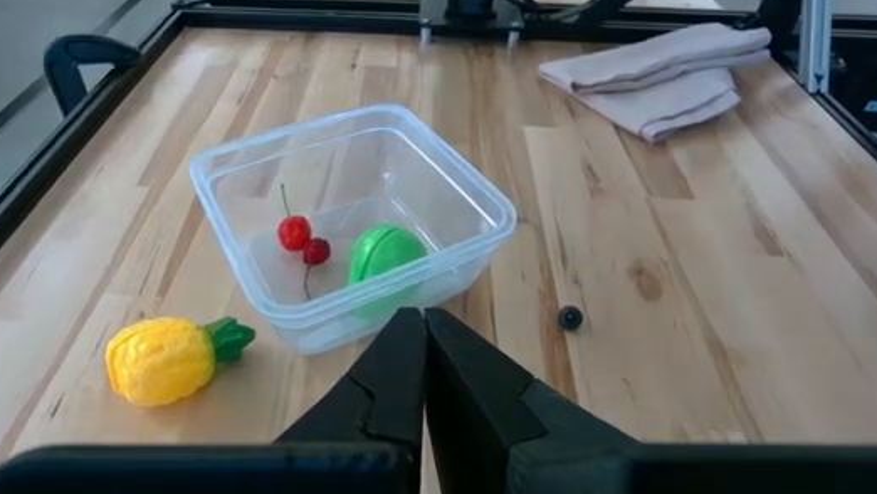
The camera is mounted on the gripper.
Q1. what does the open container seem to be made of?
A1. it looks like it's made of clear plastic.

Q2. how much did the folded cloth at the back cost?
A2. i can't tell what the cloth cost from a photo.

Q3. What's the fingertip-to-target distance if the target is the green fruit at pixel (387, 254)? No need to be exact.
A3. The gap from the gripper tips to the green fruit at pixel (387, 254) is around 230 millimeters.

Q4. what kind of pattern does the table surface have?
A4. it has wood grain running along strips of lighter and darker wood.

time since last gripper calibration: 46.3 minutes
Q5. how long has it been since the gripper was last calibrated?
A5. it's been 46.3 minutes since the last calibration.

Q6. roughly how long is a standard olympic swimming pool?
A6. about 50 metres

